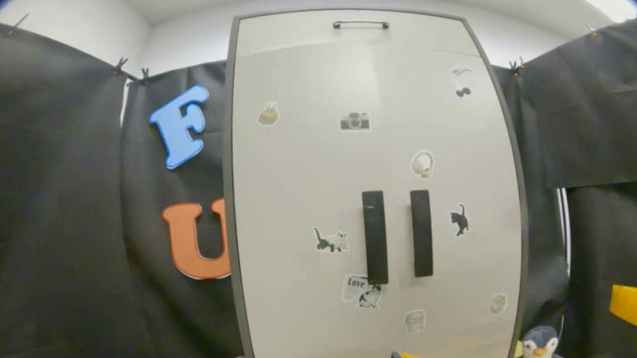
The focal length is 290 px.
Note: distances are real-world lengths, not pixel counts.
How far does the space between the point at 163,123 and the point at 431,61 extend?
0.94m

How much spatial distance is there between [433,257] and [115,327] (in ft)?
3.22

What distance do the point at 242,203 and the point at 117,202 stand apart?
738 mm

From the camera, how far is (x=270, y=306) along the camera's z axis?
0.36 metres

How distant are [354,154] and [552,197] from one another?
0.90 m

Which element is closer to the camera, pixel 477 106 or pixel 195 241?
pixel 477 106

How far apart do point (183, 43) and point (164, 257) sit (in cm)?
103.8

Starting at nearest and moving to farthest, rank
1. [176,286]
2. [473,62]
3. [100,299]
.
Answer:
[473,62] → [100,299] → [176,286]

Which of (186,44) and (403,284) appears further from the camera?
(186,44)

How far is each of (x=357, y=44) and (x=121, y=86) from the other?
3.122 ft

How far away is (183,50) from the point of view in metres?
1.04

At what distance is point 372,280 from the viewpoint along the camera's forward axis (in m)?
0.36

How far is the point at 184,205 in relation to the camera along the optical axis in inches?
36.63

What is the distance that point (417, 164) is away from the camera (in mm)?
397

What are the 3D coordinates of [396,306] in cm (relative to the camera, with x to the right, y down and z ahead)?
(11.3, 20.1, 35.2)

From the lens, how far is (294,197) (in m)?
0.39

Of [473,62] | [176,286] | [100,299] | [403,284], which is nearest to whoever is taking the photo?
[403,284]

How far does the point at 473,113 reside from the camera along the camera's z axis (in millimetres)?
421

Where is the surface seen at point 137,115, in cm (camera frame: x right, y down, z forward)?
(-71.4, -33.2, 95.4)

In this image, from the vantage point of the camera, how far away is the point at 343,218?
38.2cm

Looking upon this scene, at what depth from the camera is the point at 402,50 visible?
45.7 centimetres

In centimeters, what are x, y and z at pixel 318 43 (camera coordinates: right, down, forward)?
(0.0, -28.0, 46.0)

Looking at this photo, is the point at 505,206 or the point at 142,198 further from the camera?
the point at 142,198
